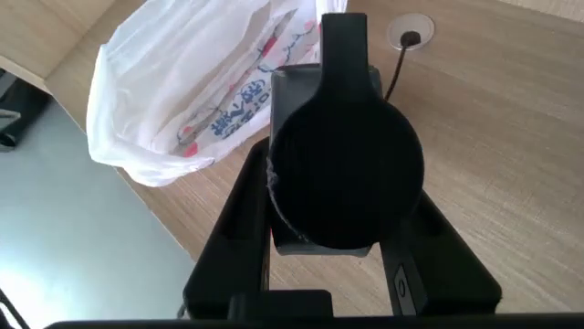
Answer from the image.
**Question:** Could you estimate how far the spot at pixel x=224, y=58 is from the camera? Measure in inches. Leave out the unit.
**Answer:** 17.4

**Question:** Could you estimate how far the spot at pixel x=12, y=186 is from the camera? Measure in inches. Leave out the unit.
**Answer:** 62.2

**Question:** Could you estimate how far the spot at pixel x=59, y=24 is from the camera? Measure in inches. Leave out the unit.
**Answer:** 22.8

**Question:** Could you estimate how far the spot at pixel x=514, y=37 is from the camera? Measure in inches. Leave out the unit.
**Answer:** 13.8

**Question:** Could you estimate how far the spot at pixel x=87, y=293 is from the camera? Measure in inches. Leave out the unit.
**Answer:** 52.0

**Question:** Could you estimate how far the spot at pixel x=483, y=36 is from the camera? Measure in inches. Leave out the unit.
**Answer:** 14.2

